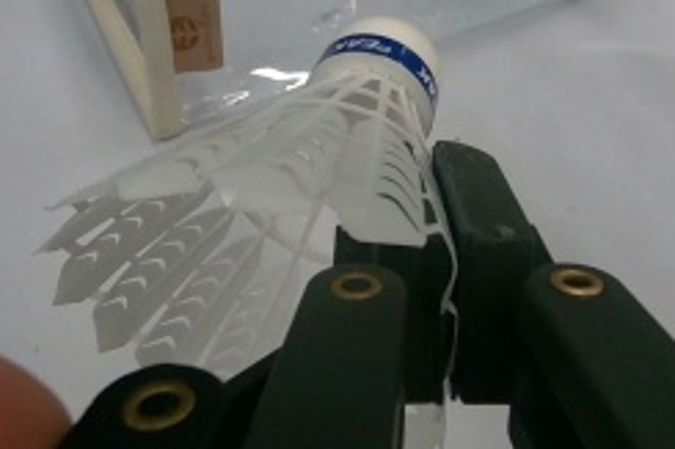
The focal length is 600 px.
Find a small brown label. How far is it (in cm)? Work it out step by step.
Position in the image: (188, 28)
Opposite edges: (173, 32), (219, 27)
Size in pixels = √((219 - 173)² + (32 - 27)²) = 46 px
Physical size ≈ 1.6 cm
Depth = focal length · physical size / size in pixels = 600 · 1.6 / 46 = 20.9 cm
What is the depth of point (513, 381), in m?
0.085
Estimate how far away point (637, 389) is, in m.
0.058
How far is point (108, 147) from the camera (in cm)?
22.9
